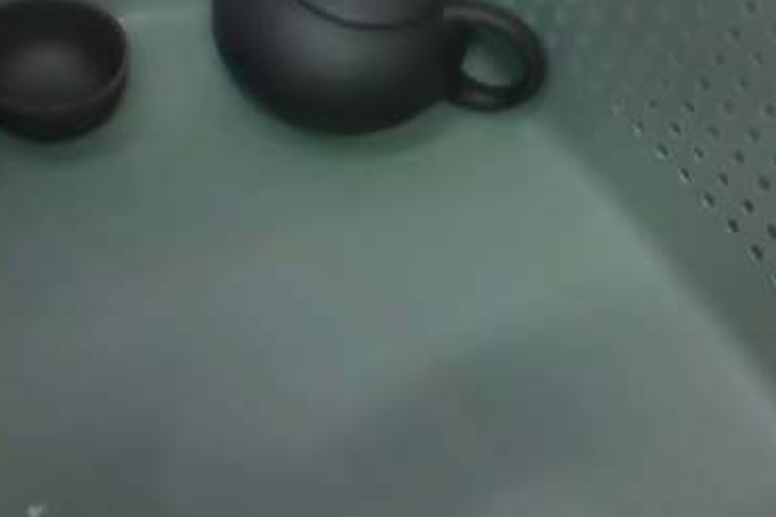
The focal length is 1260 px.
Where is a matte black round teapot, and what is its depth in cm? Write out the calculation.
Pixel: (346, 26)
Endpoints: (214, 28), (491, 5)
Size in the image = sqrt((491 - 214)^2 + (28 - 5)^2) = 278 px
True size: about 8.7 cm
Depth = focal length * true size / size in the image = 1260 * 8.7 / 278 = 39.4 cm
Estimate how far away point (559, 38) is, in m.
0.40
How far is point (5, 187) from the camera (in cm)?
37.5
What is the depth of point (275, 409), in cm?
34.6
